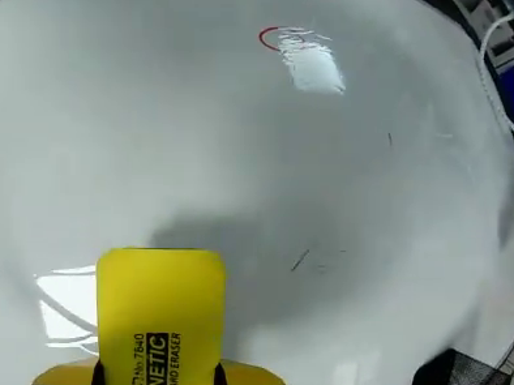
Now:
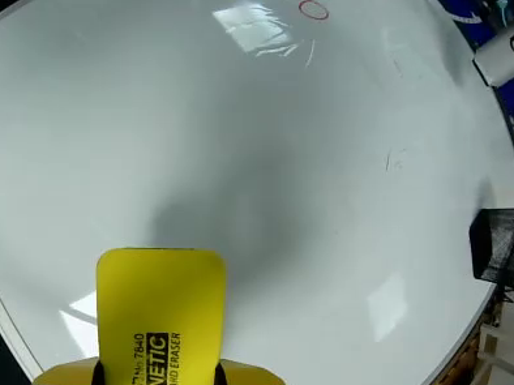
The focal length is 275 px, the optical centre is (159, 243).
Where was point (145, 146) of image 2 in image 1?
[1, 174]
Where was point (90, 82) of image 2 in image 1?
out of view
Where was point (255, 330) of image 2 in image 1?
hidden
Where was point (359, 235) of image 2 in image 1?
hidden
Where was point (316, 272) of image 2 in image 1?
hidden
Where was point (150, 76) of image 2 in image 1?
[33, 102]
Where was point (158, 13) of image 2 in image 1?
[78, 30]
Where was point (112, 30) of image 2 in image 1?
[31, 46]
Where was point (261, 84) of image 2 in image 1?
[138, 125]
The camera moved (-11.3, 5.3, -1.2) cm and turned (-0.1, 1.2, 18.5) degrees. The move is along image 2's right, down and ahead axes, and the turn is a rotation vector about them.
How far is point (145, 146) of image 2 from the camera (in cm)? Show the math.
Same point in image 1: (1, 174)
Lens distortion: too large to triangulate
Depth by eye ≈ 17.3 cm
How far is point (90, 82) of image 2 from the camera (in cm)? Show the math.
Same point in image 1: out of view, so can't triangulate
Depth by eye ≈ 17.2 cm
